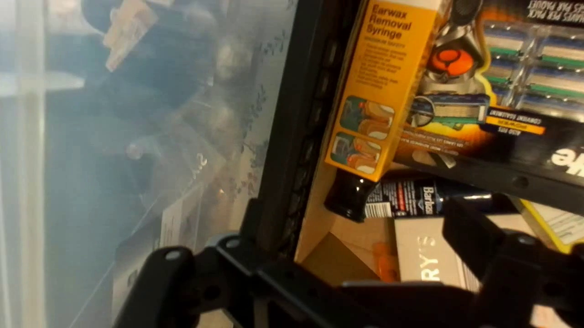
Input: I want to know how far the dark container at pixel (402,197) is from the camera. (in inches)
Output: 11.0
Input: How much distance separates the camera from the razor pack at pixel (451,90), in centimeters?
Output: 24.1
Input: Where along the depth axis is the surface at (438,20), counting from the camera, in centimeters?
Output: 21.1
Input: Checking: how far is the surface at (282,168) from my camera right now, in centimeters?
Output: 21.9
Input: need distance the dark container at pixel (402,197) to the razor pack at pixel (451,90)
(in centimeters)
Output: 9.2
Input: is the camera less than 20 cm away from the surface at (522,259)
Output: Yes
